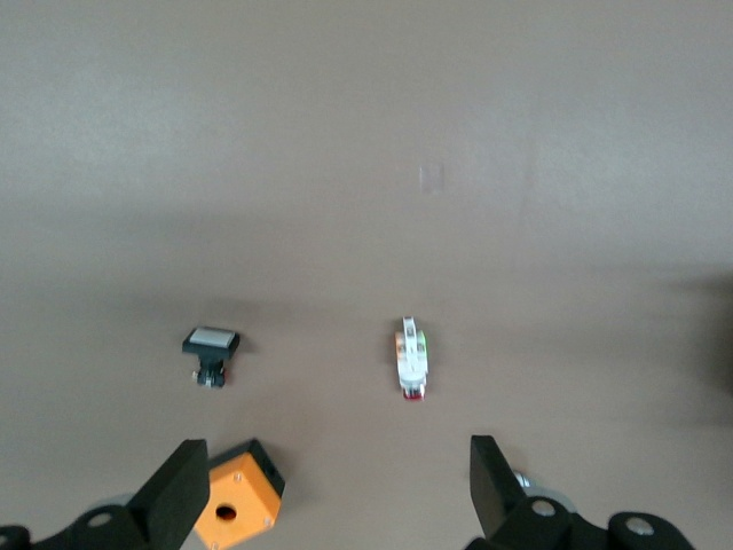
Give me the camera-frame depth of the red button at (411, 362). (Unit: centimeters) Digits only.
44.4
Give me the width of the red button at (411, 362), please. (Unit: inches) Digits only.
1.2
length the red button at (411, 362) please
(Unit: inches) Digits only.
3.3
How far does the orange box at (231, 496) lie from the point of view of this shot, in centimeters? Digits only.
44.6
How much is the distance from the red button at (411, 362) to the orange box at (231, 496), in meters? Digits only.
0.227
